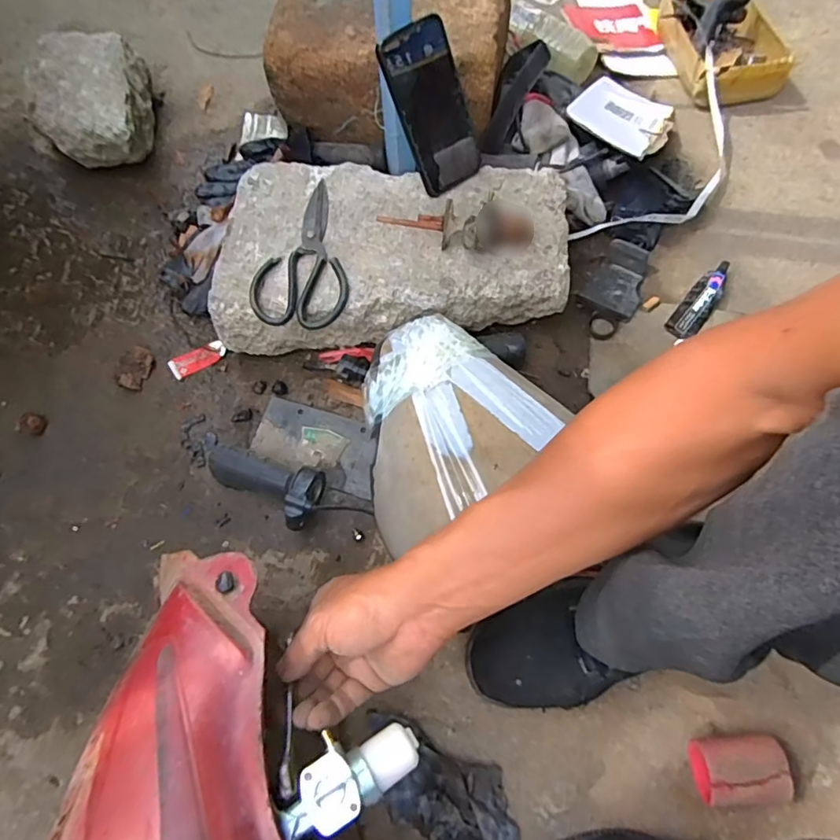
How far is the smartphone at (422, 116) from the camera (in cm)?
61.7
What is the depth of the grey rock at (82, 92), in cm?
79.9
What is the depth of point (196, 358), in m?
0.71
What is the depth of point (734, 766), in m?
0.47
